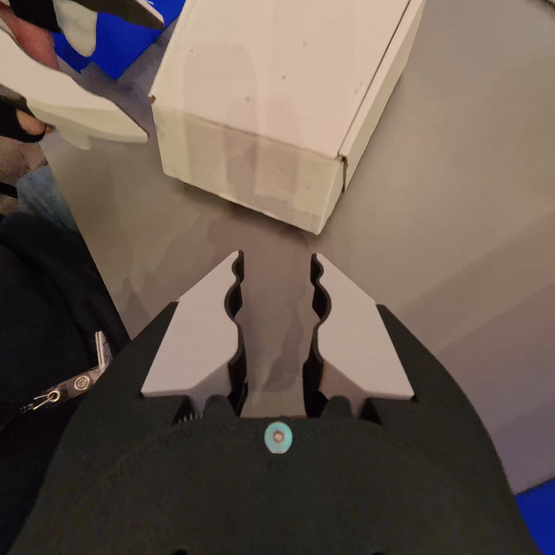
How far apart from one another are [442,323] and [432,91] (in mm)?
169

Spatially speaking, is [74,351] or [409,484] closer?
[409,484]

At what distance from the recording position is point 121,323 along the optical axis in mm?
235

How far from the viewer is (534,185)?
5.94 inches

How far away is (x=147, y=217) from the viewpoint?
0.23m

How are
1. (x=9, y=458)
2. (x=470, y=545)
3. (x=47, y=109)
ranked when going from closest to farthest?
(x=470, y=545) < (x=47, y=109) < (x=9, y=458)

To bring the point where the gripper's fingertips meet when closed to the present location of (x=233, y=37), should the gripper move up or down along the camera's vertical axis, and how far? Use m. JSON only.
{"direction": "up", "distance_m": 0.143}

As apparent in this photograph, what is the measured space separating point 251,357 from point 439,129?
0.730 ft

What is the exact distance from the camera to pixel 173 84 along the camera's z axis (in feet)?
0.54

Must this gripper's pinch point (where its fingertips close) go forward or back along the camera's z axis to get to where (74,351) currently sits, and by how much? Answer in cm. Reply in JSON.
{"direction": "forward", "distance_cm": 6.0}

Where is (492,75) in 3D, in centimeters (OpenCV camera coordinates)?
(14.9, -14.0, 16.2)

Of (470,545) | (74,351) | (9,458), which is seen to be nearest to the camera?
(470,545)

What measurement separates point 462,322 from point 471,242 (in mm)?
54

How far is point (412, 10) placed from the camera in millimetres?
130

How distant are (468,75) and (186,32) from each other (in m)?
0.20

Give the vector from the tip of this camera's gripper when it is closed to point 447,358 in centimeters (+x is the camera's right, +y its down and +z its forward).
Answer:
(11.3, 6.9, 0.4)

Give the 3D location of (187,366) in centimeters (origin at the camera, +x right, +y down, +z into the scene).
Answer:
(-2.6, 2.6, 6.8)

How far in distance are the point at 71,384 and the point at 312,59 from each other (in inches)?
10.44

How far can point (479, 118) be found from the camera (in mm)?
162

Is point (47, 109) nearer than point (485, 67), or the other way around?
point (47, 109)

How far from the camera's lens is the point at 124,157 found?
0.25m

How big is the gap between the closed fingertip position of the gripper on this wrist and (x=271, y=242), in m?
0.05

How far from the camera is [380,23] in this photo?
0.435 feet

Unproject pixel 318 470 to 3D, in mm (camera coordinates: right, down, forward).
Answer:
(8, 37, 45)

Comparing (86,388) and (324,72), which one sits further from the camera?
(86,388)

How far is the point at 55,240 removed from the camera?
262mm

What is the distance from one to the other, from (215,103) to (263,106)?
3.5 cm
